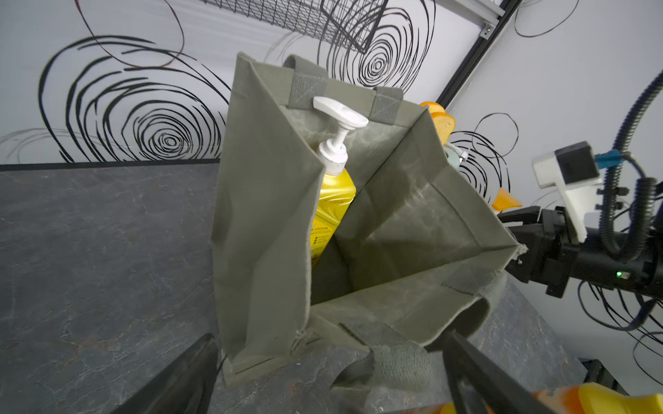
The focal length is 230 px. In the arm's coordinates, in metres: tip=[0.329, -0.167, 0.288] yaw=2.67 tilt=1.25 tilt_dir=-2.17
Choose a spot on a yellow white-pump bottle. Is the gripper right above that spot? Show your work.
Yellow white-pump bottle: at (339, 190)
Where the gripper would land: (246, 409)
Gap right in the image: about 0.039 m
Gap up in the image: about 0.169 m
Image right, in the arm's axes = (cos(yaw), sin(yaw)) = (cos(2.67), sin(2.67)) = (-0.891, 0.454)
Image up, in the arm's axes = (-sin(yaw), cos(yaw)) = (-0.454, -0.891)
Move = gap right * image right + gap up * image up = 0.039 * (-0.891, 0.454) + 0.169 * (-0.454, -0.891) = (-0.111, -0.133) m
New position = tip + move = (0.329, -0.167) + (-0.111, -0.133) = (0.218, -0.300) m
Distance to move = sqrt((-0.111)^2 + (-0.133)^2) = 0.173 m
Lined up (within 0.02 m)? 0.173 >= 0.02, so no
